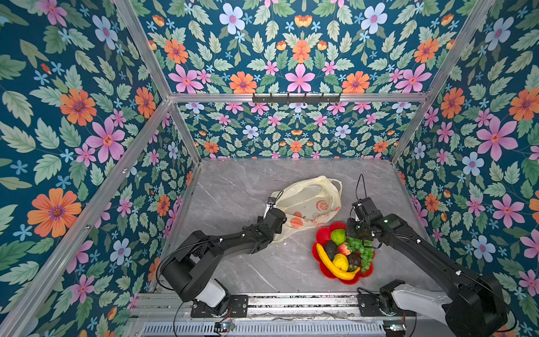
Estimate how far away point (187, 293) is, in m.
0.443
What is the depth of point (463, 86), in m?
0.796
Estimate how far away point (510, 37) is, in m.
0.626
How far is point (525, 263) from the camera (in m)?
0.600
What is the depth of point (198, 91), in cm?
93.5
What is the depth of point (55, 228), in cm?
50.9
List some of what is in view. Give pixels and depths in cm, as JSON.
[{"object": "black hook rail", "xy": [336, 100], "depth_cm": 94.3}]
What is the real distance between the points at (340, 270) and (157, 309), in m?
0.696
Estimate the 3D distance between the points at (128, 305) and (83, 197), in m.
0.436
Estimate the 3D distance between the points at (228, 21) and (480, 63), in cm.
90.1
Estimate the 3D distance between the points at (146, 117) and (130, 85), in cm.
12.8
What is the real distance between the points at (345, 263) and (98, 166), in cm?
90.2
